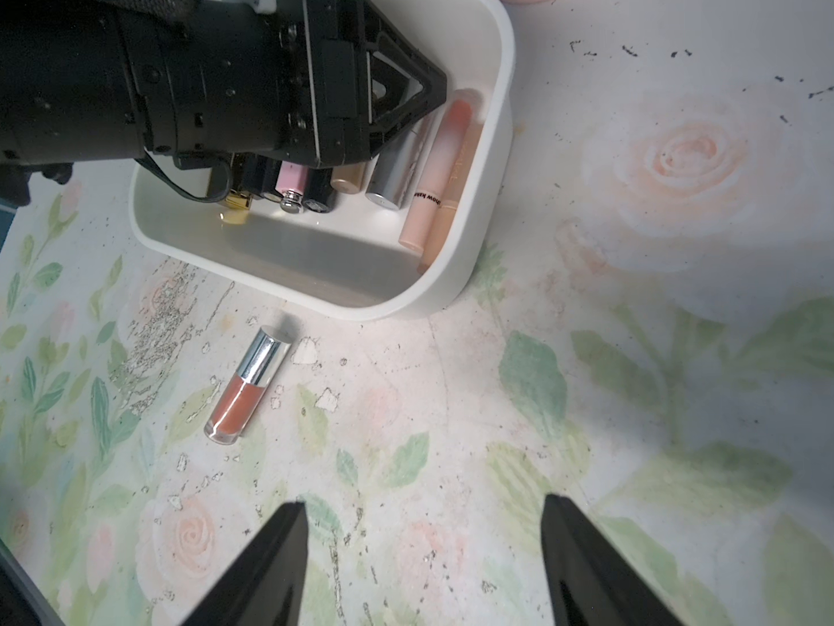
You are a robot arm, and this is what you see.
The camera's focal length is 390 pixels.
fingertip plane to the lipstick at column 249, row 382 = 5.5 inches.
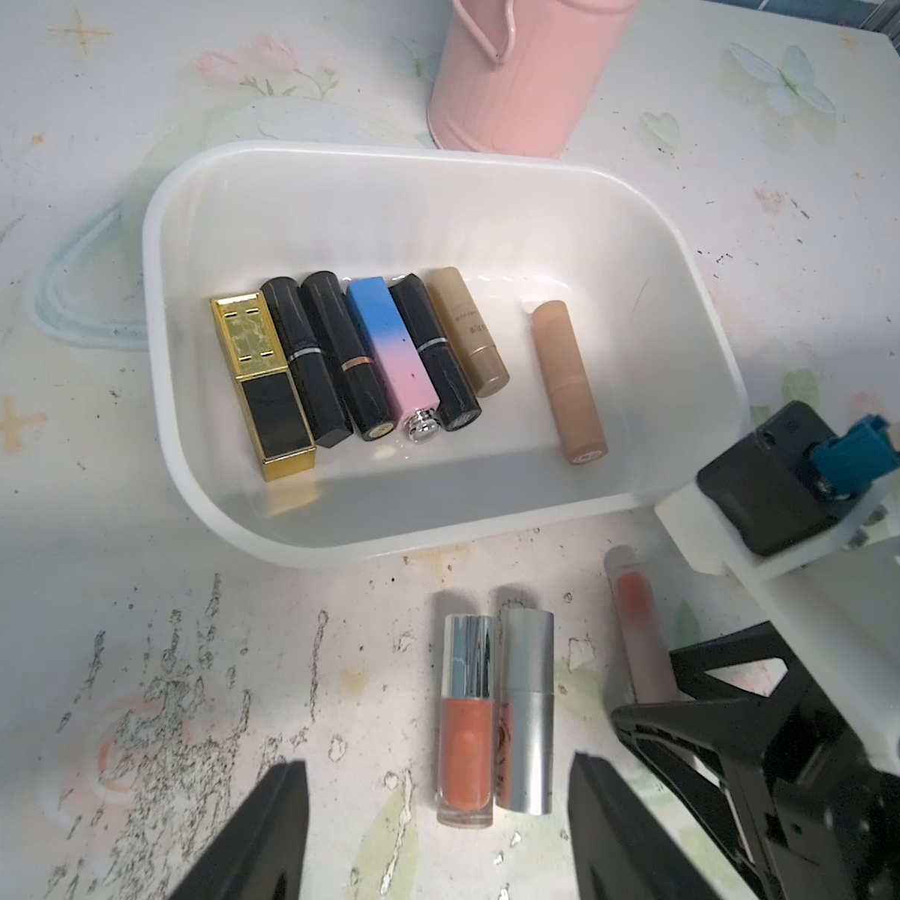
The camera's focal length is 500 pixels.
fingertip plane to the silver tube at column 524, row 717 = 3.3 inches.
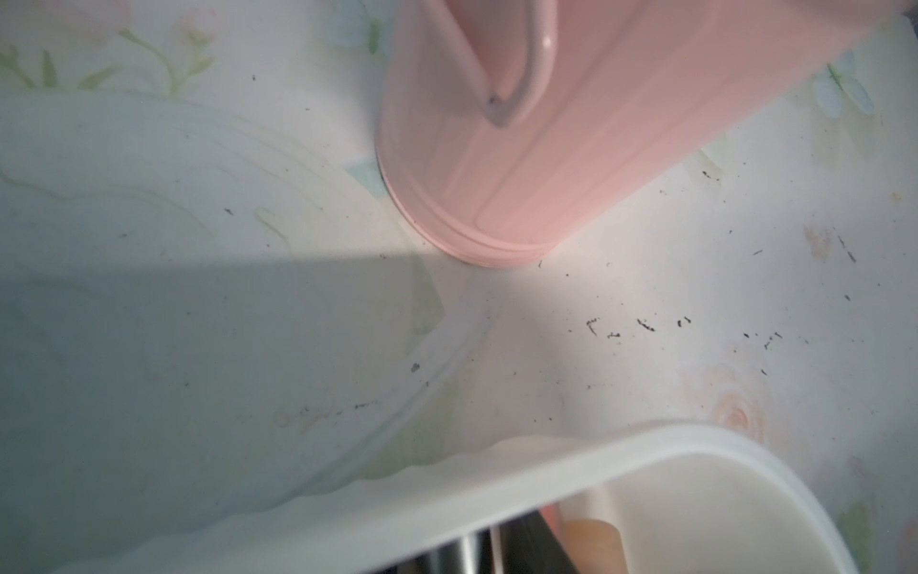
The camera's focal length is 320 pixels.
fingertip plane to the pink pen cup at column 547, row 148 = 0.5 inches.
